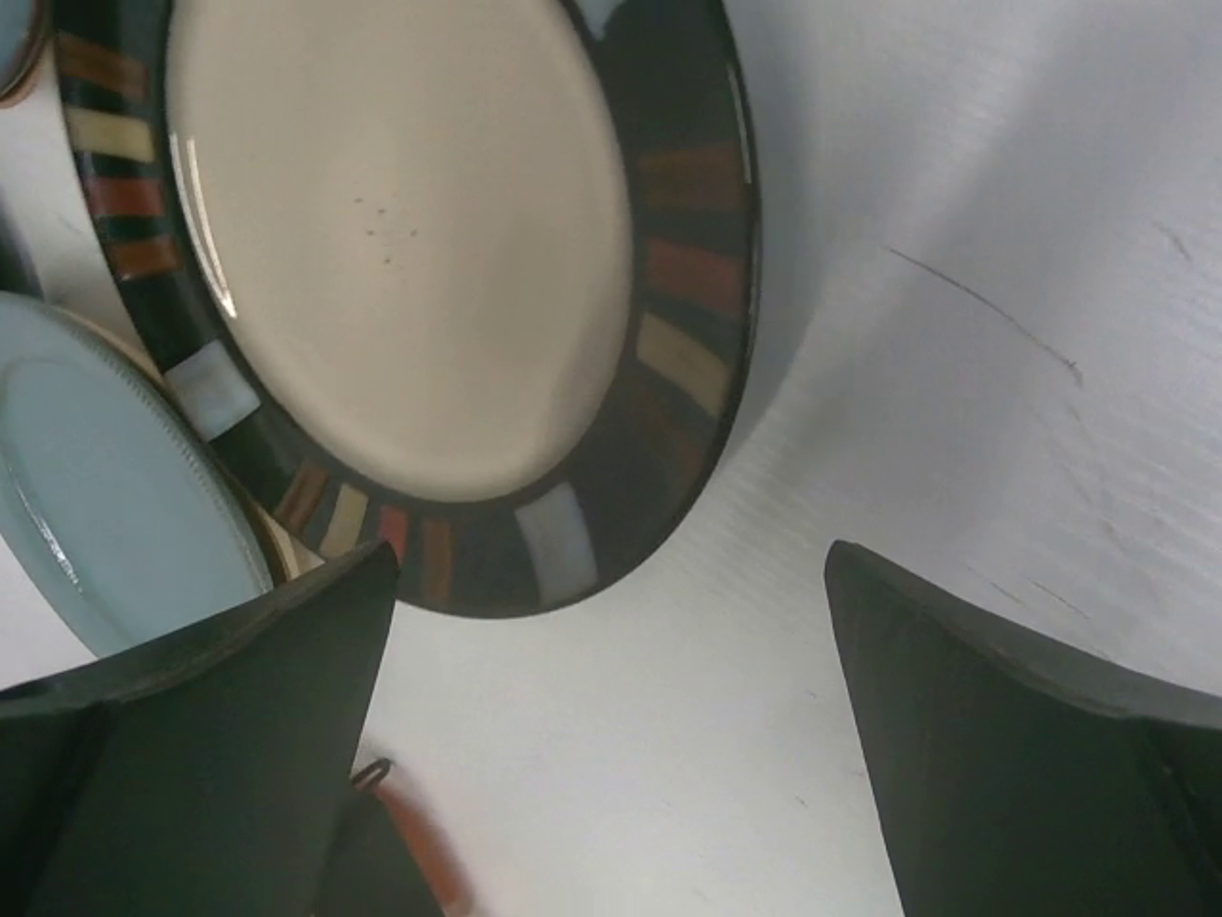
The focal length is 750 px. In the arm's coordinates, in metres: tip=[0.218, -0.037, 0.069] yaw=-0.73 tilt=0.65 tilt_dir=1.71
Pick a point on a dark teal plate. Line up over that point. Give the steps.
Dark teal plate: pixel (537, 549)
Where the gripper would land: (663, 500)
Error right in the image ≈ -0.038 m
Error up in the image ≈ -0.028 m
Image right, in the arm's axes = (cos(yaw), sin(yaw)) = (cos(-0.73), sin(-0.73)) = (0.745, -0.667)
Image up, in the arm's axes = (-sin(yaw), cos(yaw)) = (0.667, 0.745)
Move = error right × image right + error up × image up = -0.038 × (0.745, -0.667) + (-0.028) × (0.667, 0.745) = (-0.047, 0.004) m
Goal = tip + move = (0.218, -0.037) + (-0.047, 0.004) = (0.171, -0.033) m
Length of the move = √((-0.047)² + 0.004²) = 0.047 m
Lined up before the move (within 0.02 m)? 0.047 ≥ 0.02, so no
